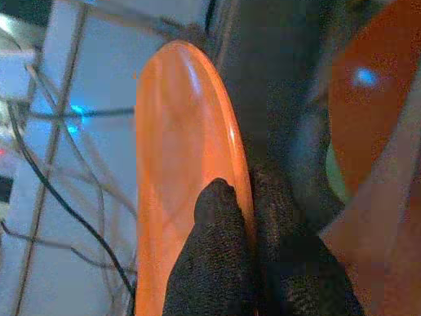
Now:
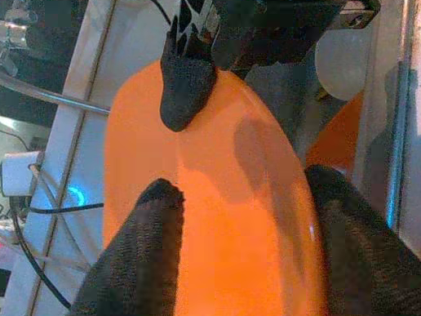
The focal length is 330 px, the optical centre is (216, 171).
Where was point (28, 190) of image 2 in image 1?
[27, 94]
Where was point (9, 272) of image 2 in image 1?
[12, 179]
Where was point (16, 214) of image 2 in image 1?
[16, 121]
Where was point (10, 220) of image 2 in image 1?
[9, 127]
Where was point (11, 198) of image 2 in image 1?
[8, 103]
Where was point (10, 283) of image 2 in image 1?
[14, 190]
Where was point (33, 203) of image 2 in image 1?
[33, 108]
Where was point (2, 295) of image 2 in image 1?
[7, 201]
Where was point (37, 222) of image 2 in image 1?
[38, 129]
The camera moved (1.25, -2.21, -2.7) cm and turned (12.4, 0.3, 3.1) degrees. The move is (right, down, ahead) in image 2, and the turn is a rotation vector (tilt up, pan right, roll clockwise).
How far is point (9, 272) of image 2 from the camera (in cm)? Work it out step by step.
In image 1: (12, 179)
Lens distortion: small
Without the rotation = (12, 179) rotated by (-12.4, -0.3, -3.1) degrees = (6, 264)
Shift in y = 264 - 272 = -8 px, too small to triangulate
Depth by eye ~ 53.8 cm
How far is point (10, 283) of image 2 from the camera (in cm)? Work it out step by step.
In image 1: (14, 190)
Lens distortion: small
Without the rotation = (14, 190) rotated by (-12.4, -0.3, -3.1) degrees = (7, 276)
Shift in y = 276 - 283 = -7 px, too small to triangulate
Depth by eye ~ 47.9 cm
